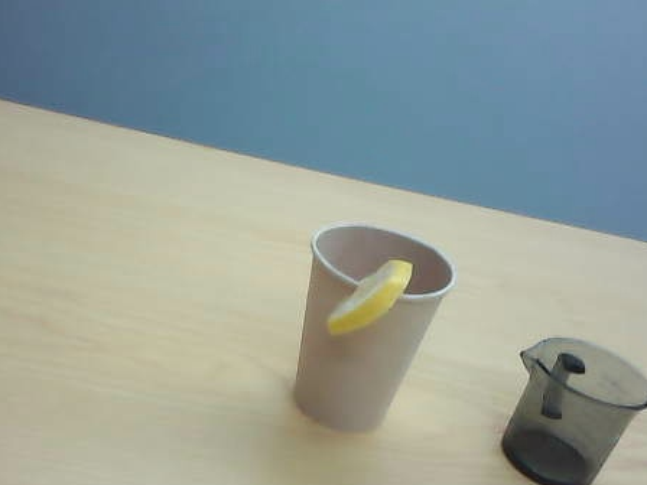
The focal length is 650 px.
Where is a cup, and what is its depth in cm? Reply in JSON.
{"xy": [348, 378], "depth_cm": 32.7}
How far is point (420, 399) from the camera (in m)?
0.388
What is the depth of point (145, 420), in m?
0.326
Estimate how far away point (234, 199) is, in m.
0.597
